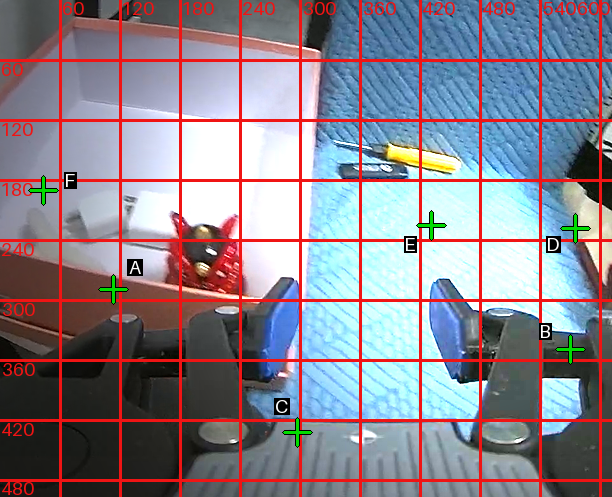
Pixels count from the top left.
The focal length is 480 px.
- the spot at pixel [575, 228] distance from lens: 21.9 inches
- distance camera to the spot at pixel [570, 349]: 3.6 inches
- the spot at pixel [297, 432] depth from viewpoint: 2.6 inches
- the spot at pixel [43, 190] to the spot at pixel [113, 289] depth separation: 7.0 inches
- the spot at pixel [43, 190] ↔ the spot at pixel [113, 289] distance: 10.0 inches
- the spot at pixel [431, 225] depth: 20.7 inches
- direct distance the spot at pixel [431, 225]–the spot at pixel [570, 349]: 17.5 inches
